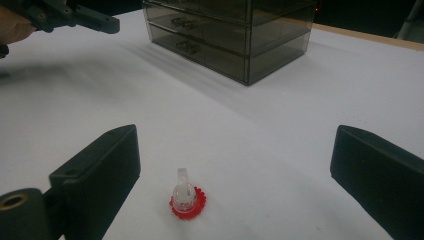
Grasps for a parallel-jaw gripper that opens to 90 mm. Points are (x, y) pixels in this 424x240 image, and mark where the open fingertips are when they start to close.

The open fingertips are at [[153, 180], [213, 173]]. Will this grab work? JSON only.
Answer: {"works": true}

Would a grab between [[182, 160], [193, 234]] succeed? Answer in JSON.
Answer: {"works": true}

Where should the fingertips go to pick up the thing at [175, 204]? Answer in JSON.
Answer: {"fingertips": [[159, 190], [215, 195]]}

